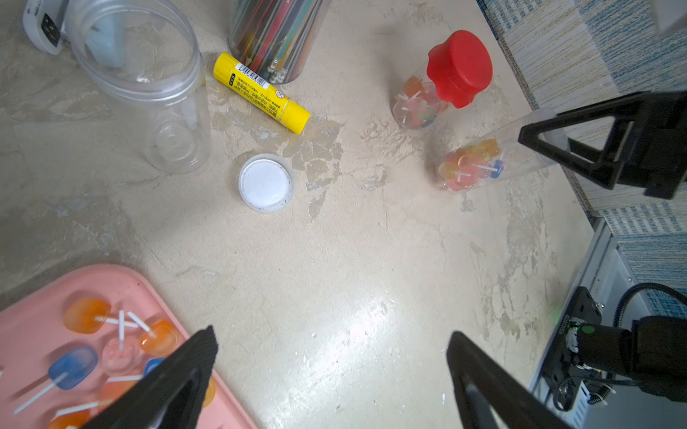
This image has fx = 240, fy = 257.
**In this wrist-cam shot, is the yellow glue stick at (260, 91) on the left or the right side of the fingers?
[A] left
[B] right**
A

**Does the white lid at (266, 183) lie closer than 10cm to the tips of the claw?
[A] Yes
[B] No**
B

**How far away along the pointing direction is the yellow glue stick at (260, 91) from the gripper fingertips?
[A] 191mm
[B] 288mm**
A

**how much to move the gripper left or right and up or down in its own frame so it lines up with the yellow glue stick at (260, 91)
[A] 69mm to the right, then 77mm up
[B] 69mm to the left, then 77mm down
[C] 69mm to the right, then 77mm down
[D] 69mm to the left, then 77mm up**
D

